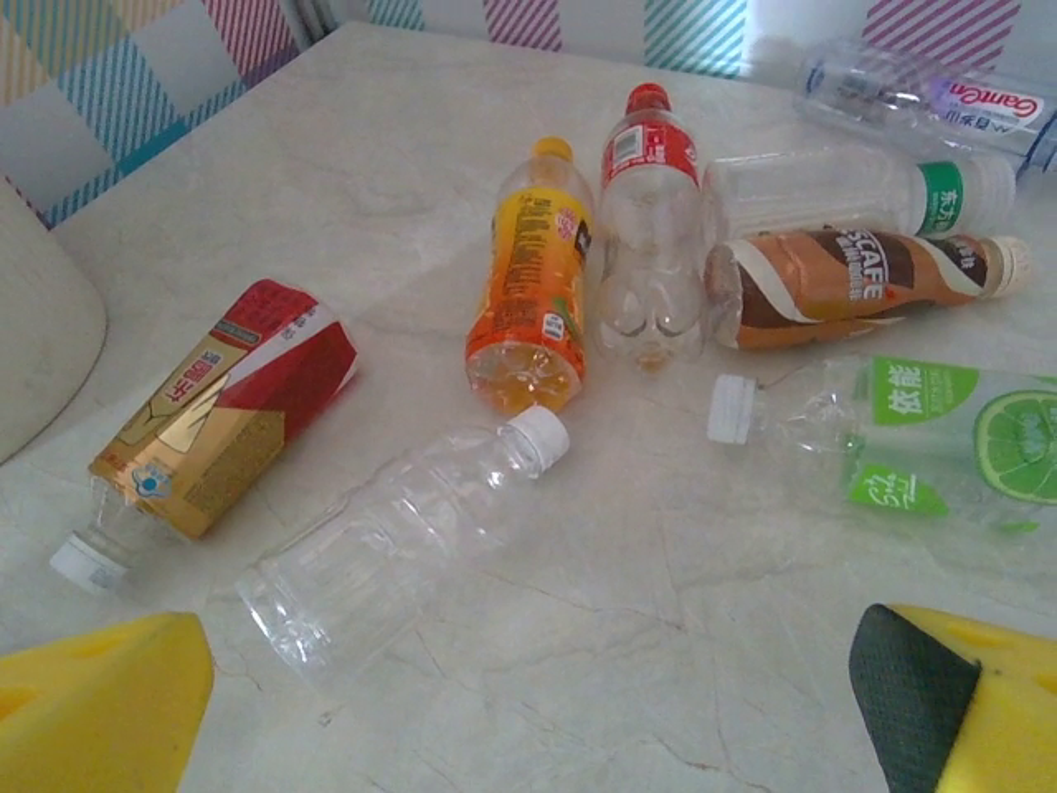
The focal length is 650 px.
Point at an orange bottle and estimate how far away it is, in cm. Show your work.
Pixel: (532, 281)
Opposite edges: (489, 274), (584, 278)
Apparent size = √((584 − 489)² + (278 − 274)²) = 95 px
Real size ≈ 5.3 cm
Distance from the camera = focal length × real size ÷ apparent size = 650 × 5.3 ÷ 95 = 36.3 cm
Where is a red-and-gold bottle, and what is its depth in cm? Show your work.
Pixel: (217, 422)
Opposite edges: (76, 582), (322, 308)
Apparent size = √((322 − 76)² + (582 − 308)²) = 368 px
Real size ≈ 17.8 cm
Distance from the camera = focal length × real size ÷ apparent size = 650 × 17.8 ÷ 368 = 31.4 cm
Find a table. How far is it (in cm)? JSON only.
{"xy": [661, 663], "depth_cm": 27.6}
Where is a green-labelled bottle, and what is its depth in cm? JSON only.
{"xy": [925, 448], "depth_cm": 25.8}
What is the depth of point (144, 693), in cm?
7.9
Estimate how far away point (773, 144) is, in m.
0.473
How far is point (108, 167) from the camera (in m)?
0.657
